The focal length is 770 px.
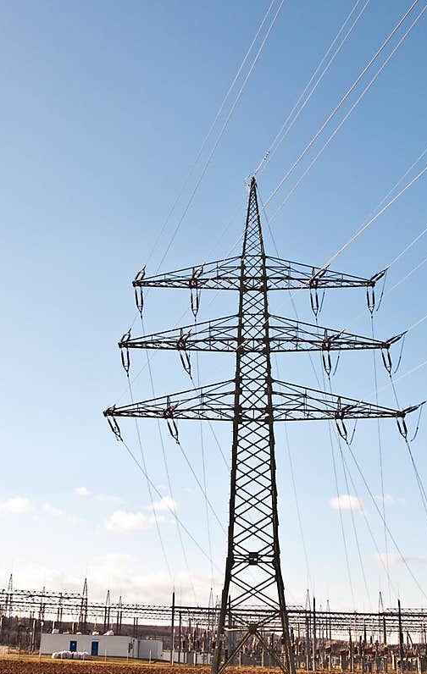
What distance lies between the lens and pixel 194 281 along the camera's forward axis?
30.4 m

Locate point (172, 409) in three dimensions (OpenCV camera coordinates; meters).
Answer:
(-1.52, 2.73, 28.55)

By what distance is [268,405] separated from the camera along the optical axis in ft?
94.8

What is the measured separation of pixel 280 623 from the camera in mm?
27721

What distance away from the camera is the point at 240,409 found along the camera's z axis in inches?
1133

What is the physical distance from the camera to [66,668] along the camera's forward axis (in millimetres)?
45437

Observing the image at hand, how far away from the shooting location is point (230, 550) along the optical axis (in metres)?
27.3

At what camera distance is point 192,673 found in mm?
48443

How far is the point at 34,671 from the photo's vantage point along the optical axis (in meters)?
38.9

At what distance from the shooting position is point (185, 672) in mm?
49276
